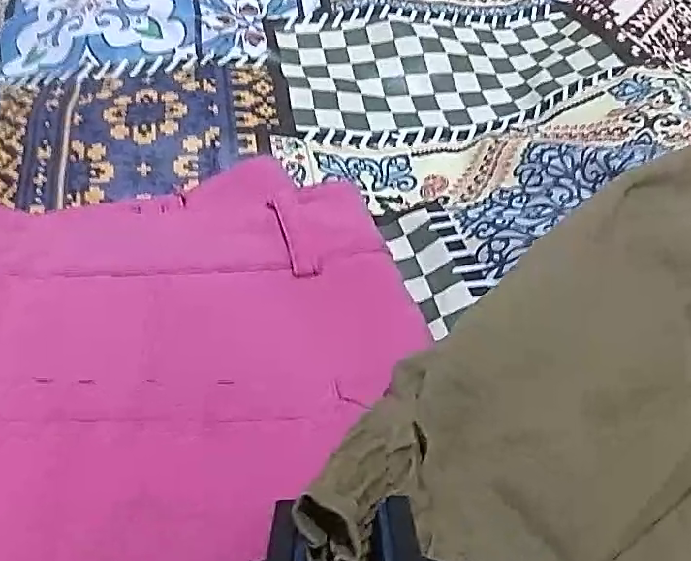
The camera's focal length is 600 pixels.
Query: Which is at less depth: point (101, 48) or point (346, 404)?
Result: Point (346, 404)
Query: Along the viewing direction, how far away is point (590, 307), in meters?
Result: 0.169 m
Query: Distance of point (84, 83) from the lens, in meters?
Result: 0.296 m
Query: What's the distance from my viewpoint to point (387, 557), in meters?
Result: 0.094 m
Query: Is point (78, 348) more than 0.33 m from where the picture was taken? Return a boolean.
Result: False
